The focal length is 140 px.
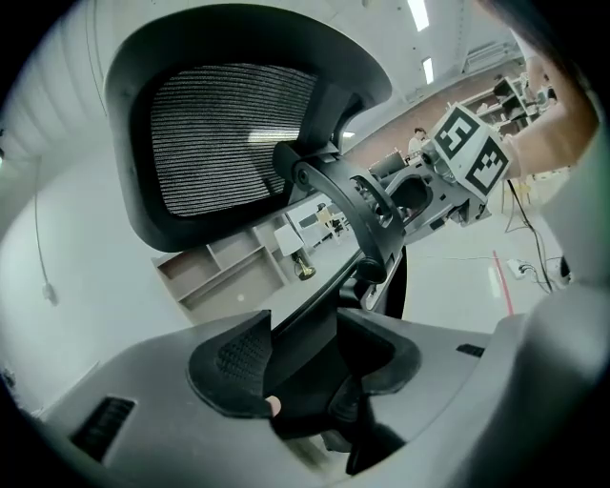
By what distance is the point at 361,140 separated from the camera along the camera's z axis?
4447mm

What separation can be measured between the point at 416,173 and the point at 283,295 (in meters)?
0.912

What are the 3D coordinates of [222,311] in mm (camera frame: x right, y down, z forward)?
(-524, 441, 793)

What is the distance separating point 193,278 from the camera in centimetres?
72.1

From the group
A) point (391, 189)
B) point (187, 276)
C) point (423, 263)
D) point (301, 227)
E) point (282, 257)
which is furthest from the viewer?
point (301, 227)

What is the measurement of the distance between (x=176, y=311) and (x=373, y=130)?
20.230ft

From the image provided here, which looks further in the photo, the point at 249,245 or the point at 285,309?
the point at 249,245

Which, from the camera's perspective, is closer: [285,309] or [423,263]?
[285,309]

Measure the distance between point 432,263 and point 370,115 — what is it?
457.0 centimetres

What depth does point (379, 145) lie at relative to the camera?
13.603ft

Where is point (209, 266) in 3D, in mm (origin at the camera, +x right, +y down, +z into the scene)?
(-591, 151, 790)

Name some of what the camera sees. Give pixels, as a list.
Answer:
- backrest (229, 124)

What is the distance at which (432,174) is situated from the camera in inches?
5.96

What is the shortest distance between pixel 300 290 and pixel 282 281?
0.747ft

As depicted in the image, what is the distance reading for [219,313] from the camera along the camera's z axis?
30.66 inches

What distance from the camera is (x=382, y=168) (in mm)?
2106

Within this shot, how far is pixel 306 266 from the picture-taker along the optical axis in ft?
3.331

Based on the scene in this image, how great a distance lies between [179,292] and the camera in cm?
65.3
